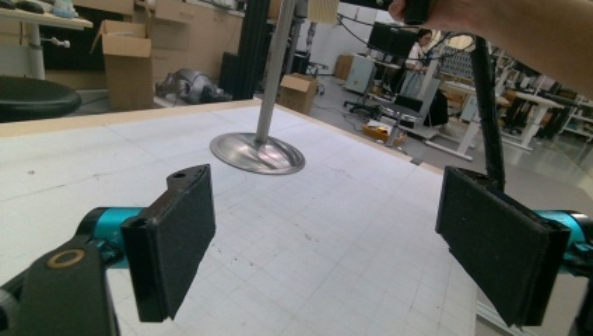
The camera depth at the surface at column 46, row 185 is 0.29 m.
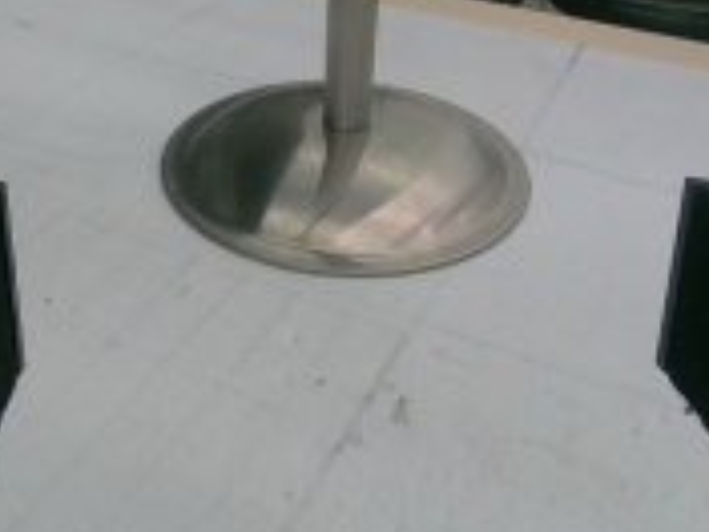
The camera depth at the surface at column 183, row 288 is 0.29 m.
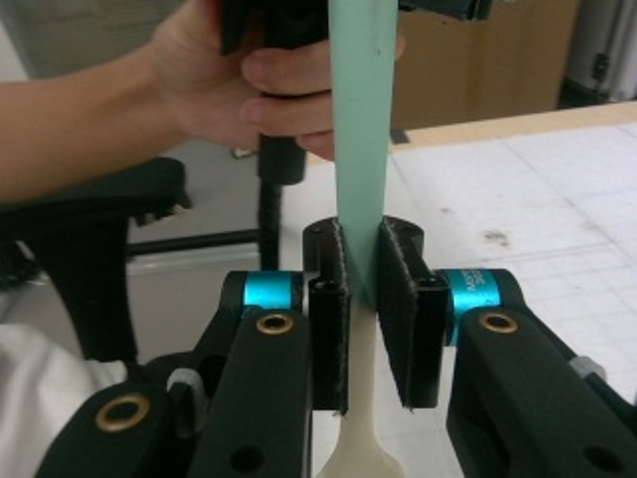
The camera depth at the surface at column 8, row 66 is 1.93 m.
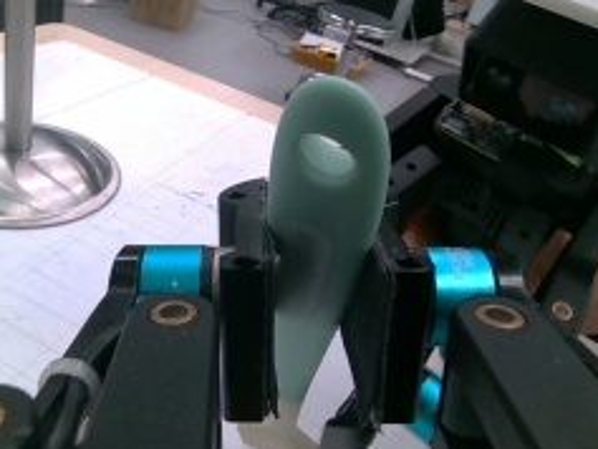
The camera depth at the surface at column 541, row 23 is 0.15 m.
